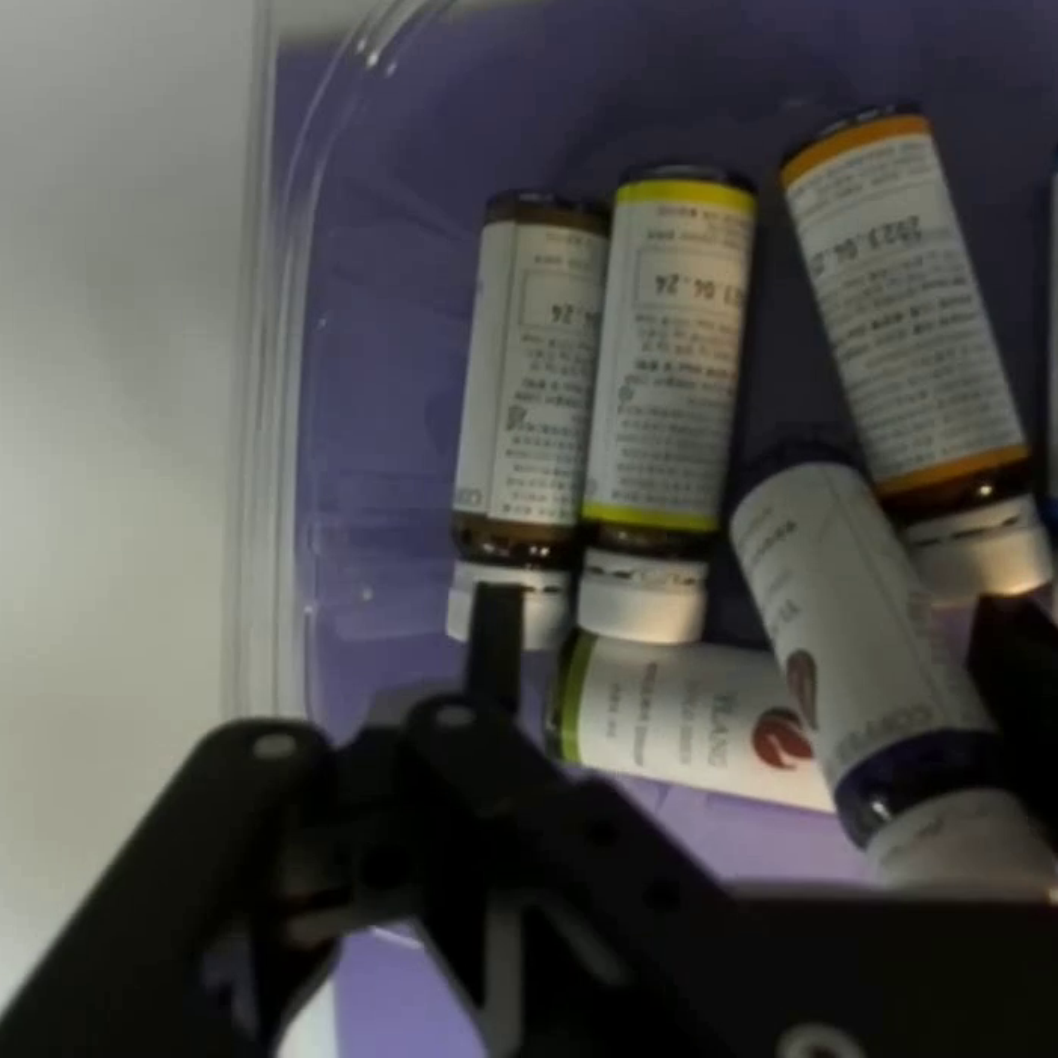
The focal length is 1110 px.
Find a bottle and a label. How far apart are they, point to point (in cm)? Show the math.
Bottle: pixel (903, 316), depth ≈ 17.0 cm
Label: pixel (682, 222), depth ≈ 17.8 cm
Gap in the image plane ≈ 3.7 cm
Depth gap = 17.8 - 17.0 = 0.8 cm
Distance = √(gap in the image plane² + depth gap²) = √(3.7² + 0.8²) = 3.8 cm
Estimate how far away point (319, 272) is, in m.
0.225
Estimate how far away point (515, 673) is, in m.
0.134
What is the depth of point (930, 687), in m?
0.148
